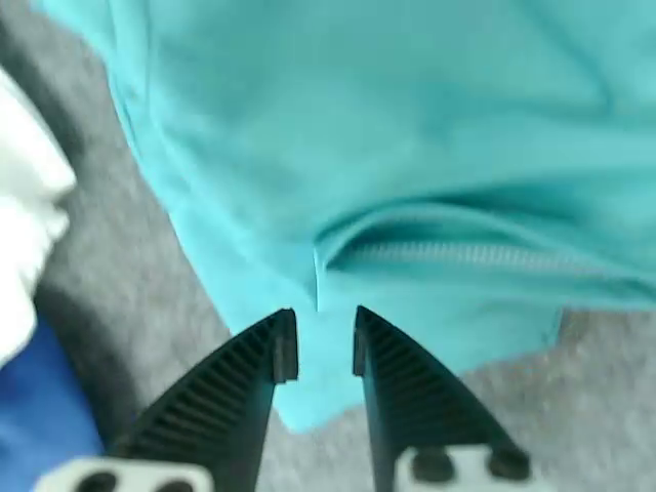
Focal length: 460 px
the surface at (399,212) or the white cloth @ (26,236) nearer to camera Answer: the white cloth @ (26,236)
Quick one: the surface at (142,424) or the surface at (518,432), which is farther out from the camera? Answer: the surface at (518,432)
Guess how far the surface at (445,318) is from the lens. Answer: 17.4cm
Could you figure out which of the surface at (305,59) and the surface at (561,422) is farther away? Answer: the surface at (561,422)
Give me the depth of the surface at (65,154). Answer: 14.6cm
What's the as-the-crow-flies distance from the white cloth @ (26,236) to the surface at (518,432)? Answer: 19.7cm
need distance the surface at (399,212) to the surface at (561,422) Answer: 12.1cm
